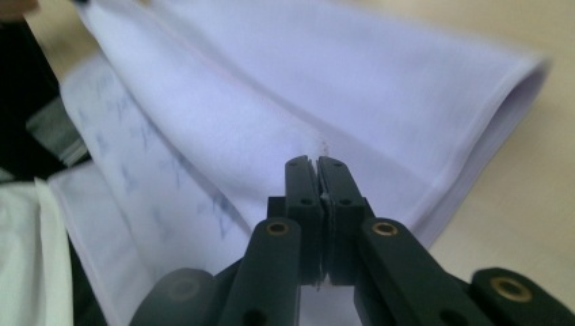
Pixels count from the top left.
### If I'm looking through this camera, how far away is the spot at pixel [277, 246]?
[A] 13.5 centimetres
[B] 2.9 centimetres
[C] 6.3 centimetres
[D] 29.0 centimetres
C

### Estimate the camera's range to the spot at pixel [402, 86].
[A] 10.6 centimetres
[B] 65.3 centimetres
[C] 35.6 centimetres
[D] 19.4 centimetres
D

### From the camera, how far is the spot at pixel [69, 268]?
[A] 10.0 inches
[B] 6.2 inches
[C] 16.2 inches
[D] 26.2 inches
A

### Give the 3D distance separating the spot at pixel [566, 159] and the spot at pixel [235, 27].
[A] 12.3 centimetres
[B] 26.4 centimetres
B

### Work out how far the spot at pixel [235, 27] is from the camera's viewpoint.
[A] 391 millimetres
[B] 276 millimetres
B

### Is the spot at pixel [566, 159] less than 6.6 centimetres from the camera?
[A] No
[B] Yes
A

